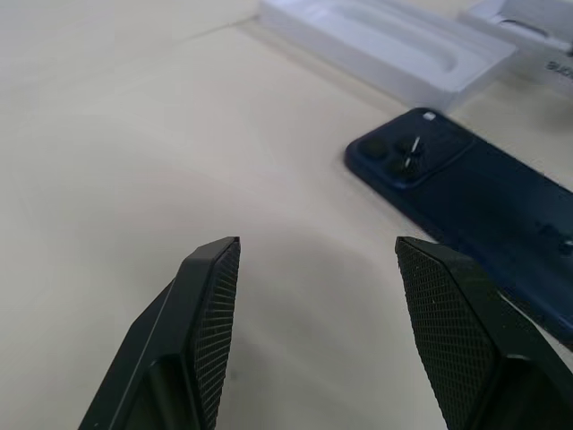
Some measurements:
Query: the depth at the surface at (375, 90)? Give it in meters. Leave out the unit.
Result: 0.247
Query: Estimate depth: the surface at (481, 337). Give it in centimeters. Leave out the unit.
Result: 6.0
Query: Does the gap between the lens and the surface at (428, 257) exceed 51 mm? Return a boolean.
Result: true
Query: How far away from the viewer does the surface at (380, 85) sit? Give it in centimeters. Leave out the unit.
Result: 24.8
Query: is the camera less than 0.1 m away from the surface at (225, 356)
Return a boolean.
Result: true
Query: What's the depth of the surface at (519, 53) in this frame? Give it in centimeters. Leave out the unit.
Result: 27.6
